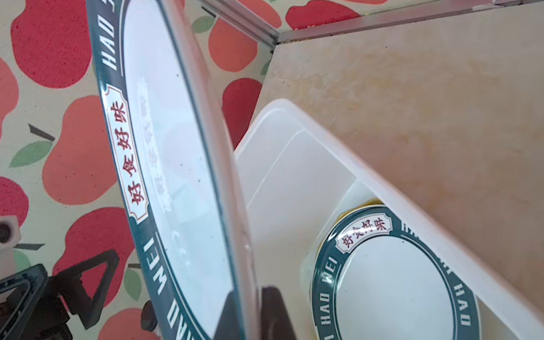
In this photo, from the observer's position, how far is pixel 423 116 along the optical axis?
46.2 centimetres

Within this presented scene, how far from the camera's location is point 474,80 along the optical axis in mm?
425

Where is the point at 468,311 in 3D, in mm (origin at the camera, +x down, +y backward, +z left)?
(108, -336, -165)

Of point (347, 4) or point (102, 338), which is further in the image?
point (102, 338)

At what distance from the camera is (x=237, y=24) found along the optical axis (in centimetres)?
74.3

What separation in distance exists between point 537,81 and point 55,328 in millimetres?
525

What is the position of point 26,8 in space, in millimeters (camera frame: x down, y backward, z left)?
(-252, -536, 414)

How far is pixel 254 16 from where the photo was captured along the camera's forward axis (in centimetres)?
73.0

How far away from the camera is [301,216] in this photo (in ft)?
1.586

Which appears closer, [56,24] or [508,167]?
[508,167]

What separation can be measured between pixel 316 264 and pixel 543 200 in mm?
242

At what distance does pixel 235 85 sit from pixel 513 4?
0.524 meters

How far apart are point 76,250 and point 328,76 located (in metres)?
0.546

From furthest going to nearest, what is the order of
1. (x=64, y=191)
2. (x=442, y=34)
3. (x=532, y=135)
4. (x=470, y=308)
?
1. (x=64, y=191)
2. (x=442, y=34)
3. (x=532, y=135)
4. (x=470, y=308)

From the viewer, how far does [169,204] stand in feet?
0.559

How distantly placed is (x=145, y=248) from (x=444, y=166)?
0.351 m

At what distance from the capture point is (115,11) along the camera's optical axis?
147mm

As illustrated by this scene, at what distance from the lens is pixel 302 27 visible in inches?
27.97

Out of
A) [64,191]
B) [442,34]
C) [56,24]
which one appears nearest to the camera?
[442,34]

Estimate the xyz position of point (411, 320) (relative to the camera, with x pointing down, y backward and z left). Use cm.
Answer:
(13.4, -38.8, -13.6)

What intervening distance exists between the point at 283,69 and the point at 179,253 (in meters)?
0.600

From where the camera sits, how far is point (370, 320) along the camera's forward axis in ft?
1.393
